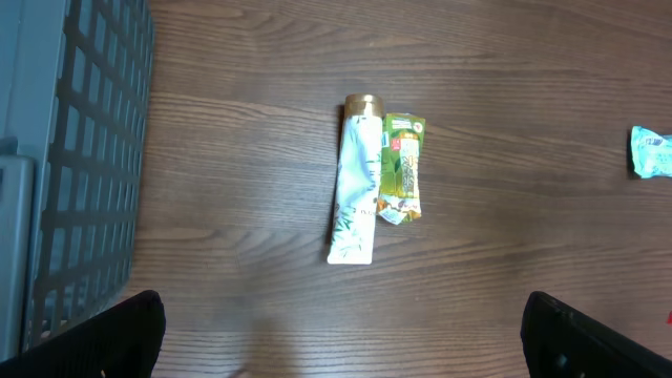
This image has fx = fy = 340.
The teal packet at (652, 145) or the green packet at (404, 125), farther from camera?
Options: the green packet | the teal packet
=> the teal packet
